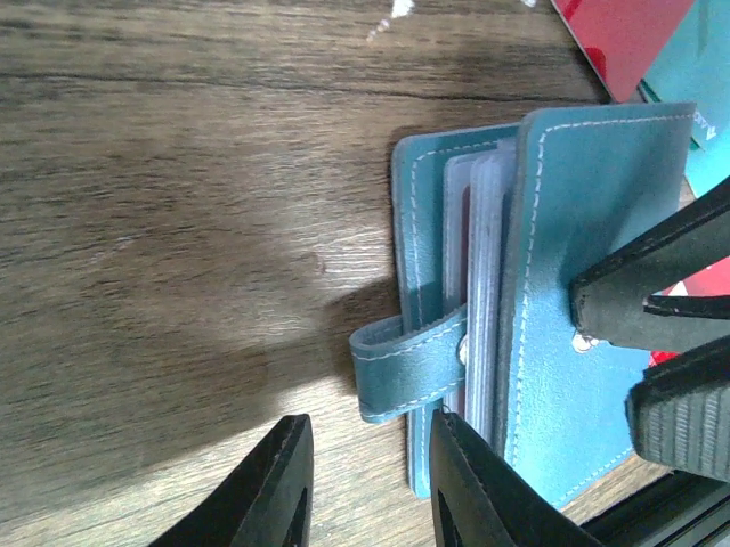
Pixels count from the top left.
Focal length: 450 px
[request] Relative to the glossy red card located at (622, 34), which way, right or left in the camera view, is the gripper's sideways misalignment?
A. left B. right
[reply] A
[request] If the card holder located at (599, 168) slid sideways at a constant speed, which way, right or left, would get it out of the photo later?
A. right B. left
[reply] B
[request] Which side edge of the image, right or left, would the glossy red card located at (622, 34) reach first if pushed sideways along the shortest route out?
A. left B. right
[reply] B
